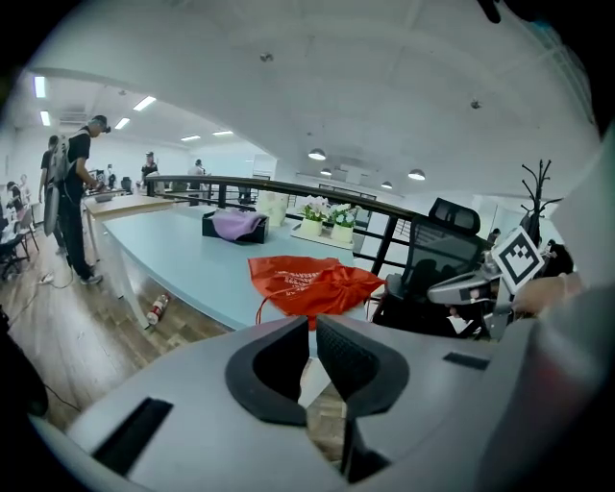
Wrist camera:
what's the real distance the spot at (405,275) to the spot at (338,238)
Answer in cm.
53.9

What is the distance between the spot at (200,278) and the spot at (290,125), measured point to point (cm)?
481.5

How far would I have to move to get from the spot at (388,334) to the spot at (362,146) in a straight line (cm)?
514.8

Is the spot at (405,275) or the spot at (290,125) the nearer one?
spot at (405,275)

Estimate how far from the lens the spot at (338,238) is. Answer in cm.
66.4

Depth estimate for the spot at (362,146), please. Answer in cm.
385.2

